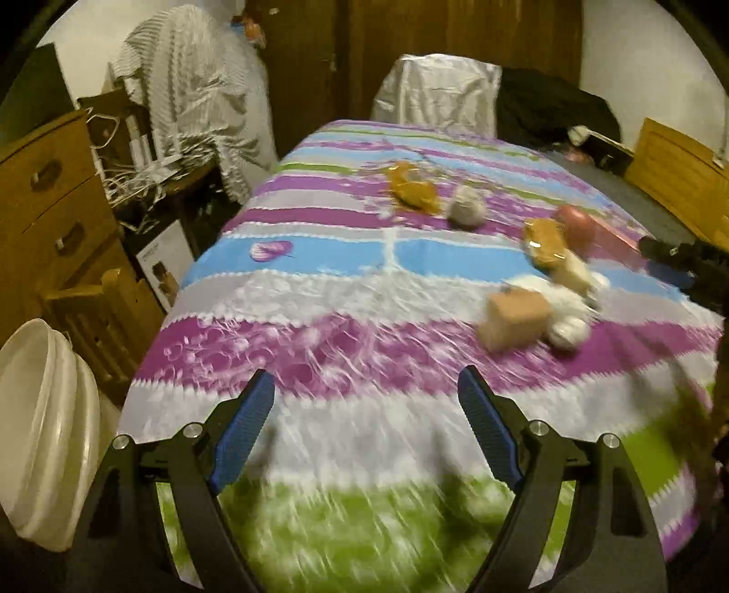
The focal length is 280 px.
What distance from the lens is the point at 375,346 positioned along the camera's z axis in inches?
6.88

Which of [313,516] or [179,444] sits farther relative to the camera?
[313,516]

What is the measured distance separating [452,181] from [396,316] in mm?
355

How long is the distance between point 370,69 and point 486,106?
83.1 centimetres

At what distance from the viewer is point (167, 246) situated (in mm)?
745

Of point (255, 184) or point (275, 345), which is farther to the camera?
point (255, 184)

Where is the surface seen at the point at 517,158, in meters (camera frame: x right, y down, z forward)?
(0.499, -0.476, 0.743)

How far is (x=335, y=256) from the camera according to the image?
0.251 metres

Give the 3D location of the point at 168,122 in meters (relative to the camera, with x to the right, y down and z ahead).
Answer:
(-0.851, -0.769, 0.779)

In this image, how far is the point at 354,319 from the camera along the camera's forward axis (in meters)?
0.192

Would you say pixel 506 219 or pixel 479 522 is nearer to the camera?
pixel 479 522

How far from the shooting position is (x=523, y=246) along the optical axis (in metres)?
0.295

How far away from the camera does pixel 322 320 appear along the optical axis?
18.9 cm

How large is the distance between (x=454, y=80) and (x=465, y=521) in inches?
66.63

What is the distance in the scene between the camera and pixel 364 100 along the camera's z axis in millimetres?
1559

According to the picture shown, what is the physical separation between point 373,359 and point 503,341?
87mm

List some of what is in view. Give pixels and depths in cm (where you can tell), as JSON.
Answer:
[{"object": "white trash bucket", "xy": [37, 423]}, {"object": "tan block", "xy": [515, 319], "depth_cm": 16.2}, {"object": "wooden chair", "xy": [100, 315]}]

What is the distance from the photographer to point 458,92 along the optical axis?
1.135 m
